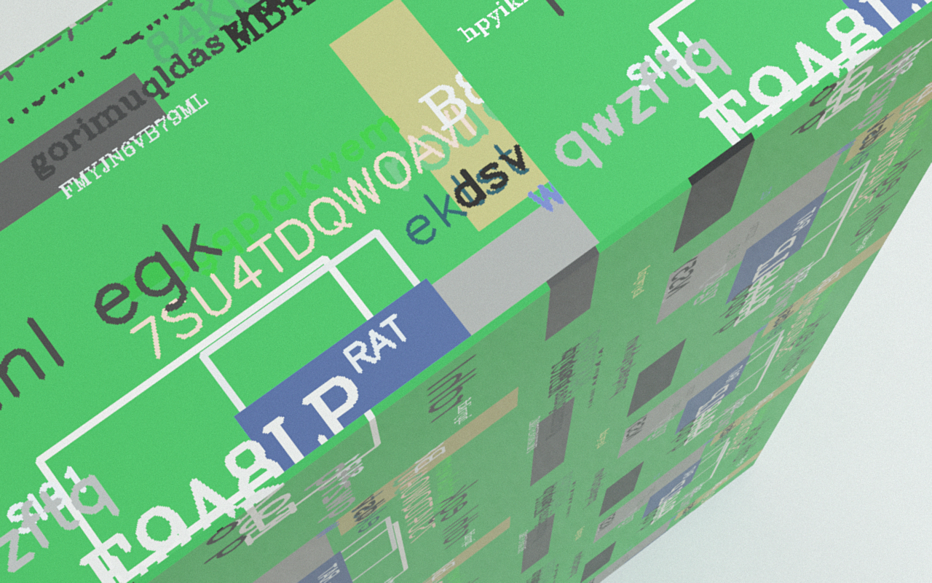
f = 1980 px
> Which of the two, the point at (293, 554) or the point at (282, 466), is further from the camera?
the point at (293, 554)
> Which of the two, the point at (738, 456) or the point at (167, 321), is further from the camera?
the point at (738, 456)
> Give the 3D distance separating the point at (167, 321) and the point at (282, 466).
2.0 cm
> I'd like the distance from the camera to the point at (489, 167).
21.7 cm
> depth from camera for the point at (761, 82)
21.9 cm
